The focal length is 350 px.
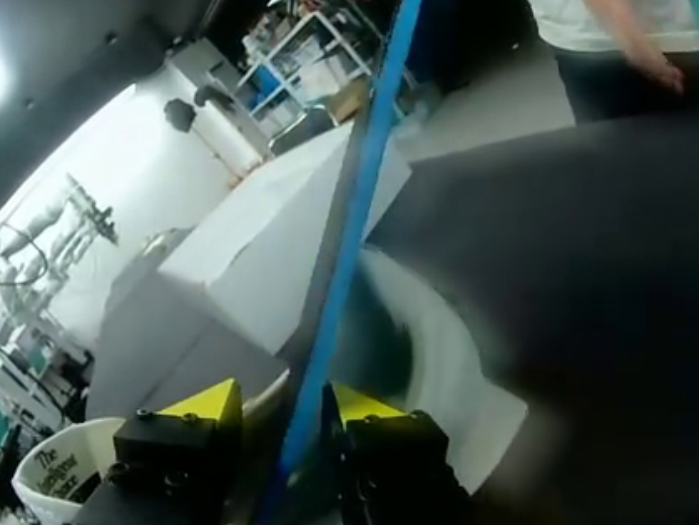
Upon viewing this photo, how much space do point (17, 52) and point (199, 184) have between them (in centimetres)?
305.3

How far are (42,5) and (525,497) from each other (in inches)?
161.79

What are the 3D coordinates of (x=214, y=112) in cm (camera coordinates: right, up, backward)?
(-184.7, 213.9, -443.0)

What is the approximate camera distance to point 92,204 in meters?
1.262

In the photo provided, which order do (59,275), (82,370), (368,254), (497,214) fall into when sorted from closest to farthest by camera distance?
1. (368,254)
2. (497,214)
3. (59,275)
4. (82,370)

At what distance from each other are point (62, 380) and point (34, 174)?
2.678m

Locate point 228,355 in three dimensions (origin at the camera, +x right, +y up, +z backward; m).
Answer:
(-0.145, -0.114, -0.402)

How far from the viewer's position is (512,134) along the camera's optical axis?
1.934 metres

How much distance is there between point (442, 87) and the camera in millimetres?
3259

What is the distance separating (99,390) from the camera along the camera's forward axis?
2.127 ft

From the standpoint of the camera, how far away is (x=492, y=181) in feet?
1.064

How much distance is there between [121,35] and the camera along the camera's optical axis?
3.477m

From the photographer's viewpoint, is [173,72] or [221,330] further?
[173,72]

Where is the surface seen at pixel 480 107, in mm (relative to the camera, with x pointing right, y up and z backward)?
(1090, 1198, -2493)

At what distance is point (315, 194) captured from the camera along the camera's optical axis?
0.364 m

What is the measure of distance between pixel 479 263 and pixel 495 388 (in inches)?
4.32

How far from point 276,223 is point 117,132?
4.840 m

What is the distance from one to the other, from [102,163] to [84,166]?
267 mm

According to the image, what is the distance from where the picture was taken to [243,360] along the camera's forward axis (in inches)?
14.61

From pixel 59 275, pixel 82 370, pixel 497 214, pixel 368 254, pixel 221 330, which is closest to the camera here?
pixel 368 254

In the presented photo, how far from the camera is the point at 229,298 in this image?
0.312 metres

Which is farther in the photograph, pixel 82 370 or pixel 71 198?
pixel 82 370

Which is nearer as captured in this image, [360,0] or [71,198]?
[71,198]
